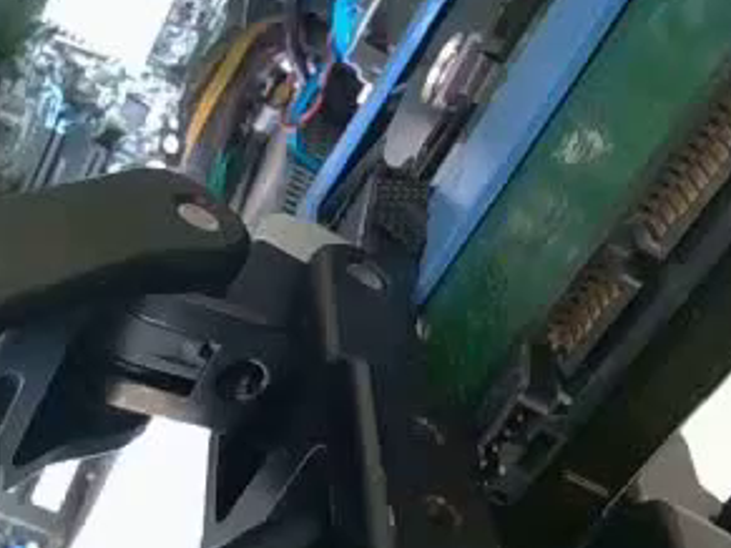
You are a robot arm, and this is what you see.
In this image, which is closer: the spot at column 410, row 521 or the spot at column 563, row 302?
spot at column 410, row 521
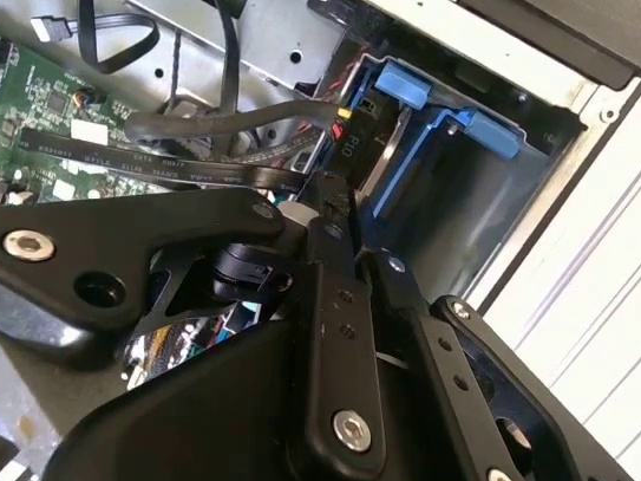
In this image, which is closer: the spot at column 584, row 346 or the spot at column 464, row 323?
spot at column 464, row 323
